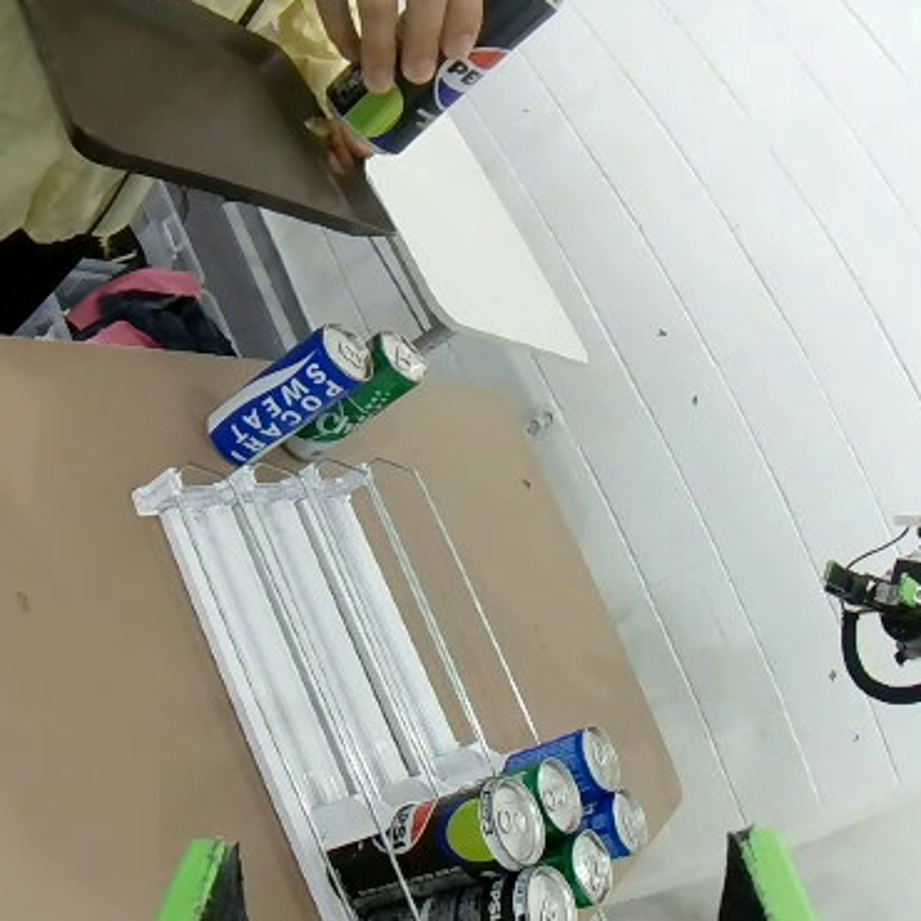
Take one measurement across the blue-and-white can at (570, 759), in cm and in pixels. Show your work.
True size: about 6.5 cm
Opposite edges: (538, 744), (617, 781)
Apparent size = sqrt((617 - 538)^2 + (781 - 744)^2) = 87 px
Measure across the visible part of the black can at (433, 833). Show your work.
True size: about 5.6 cm
Opposite edges: (424, 802), (450, 888)
Apparent size = sqrt((450 - 424)^2 + (888 - 802)^2) = 90 px
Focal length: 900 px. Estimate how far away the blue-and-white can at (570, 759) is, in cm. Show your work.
Depth = focal length * true size / apparent size = 900 * 6.5 / 87 = 67.2 cm
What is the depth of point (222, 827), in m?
0.537
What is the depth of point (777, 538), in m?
1.803
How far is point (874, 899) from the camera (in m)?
1.670
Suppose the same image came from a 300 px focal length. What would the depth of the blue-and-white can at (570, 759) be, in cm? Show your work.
Depth = focal length * true size / apparent size = 300 * 6.5 / 87 = 22.4 cm
